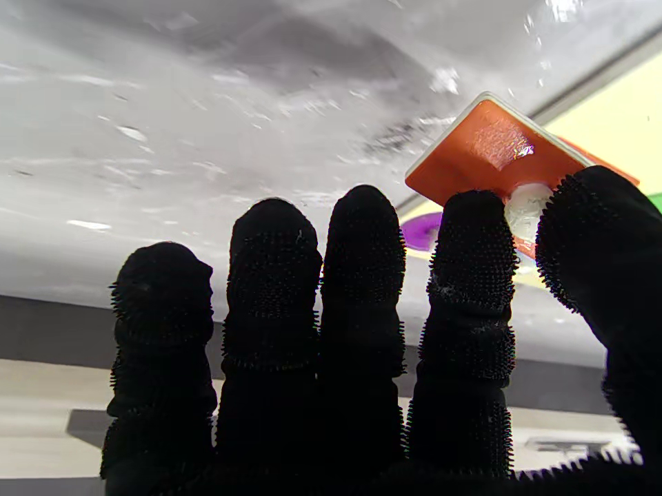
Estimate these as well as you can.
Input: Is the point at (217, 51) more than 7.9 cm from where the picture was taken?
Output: yep
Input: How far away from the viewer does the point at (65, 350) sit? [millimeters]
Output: 375
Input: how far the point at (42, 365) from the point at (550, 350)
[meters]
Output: 0.680
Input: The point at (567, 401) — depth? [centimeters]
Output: 70.6
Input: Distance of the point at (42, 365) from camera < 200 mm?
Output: nope
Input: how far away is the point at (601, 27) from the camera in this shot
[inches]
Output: 3.7
